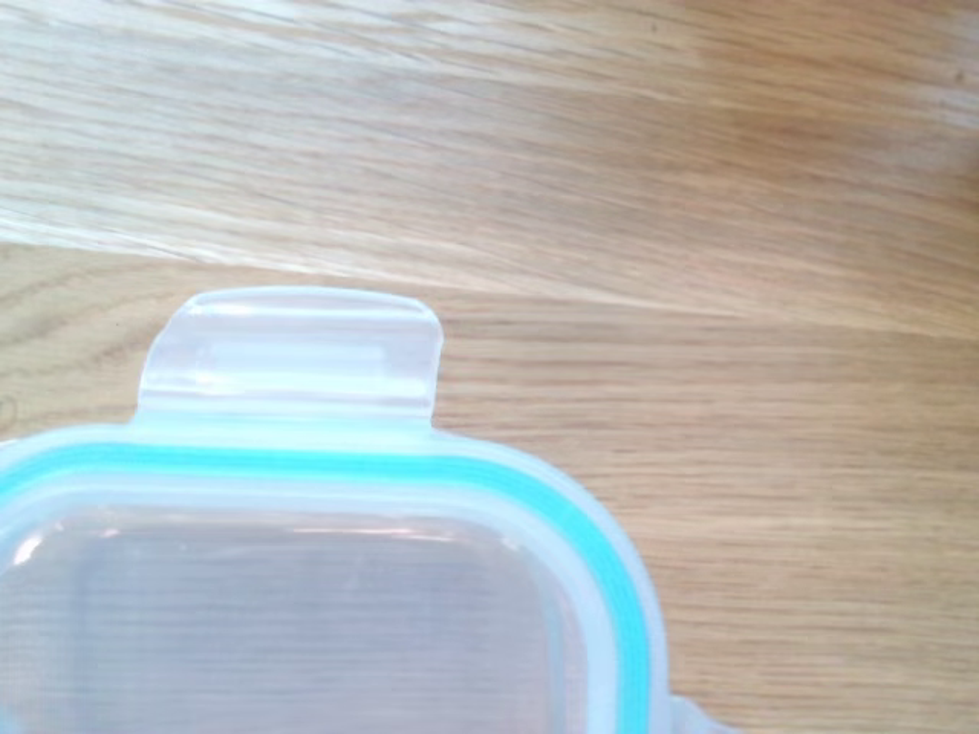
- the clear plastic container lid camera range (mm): 212
